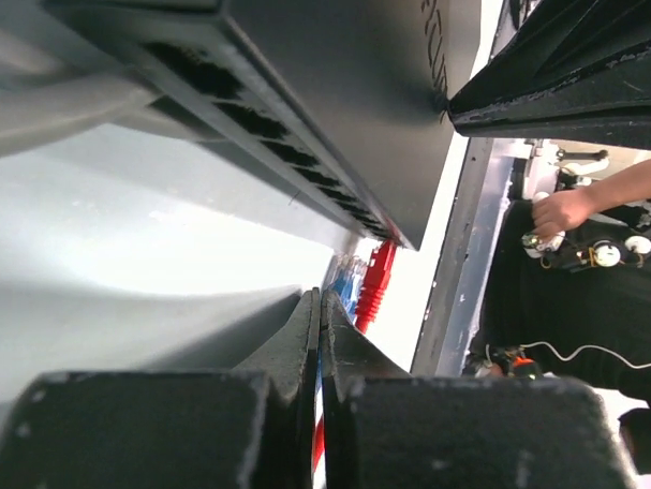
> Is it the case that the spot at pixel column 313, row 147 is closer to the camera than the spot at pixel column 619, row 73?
yes
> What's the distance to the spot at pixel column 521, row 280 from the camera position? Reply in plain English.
The spot at pixel column 521, row 280 is at a depth of 94.1 centimetres.
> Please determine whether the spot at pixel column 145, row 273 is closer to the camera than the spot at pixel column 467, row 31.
yes
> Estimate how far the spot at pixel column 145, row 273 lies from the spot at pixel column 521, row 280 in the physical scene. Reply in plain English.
The 3D distance between the spot at pixel column 521, row 280 and the spot at pixel column 145, row 273 comes to 98.4 centimetres.
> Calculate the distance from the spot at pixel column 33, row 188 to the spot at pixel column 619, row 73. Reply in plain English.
A string stretched from the spot at pixel column 33, row 188 to the spot at pixel column 619, row 73 would measure 12.8 centimetres.
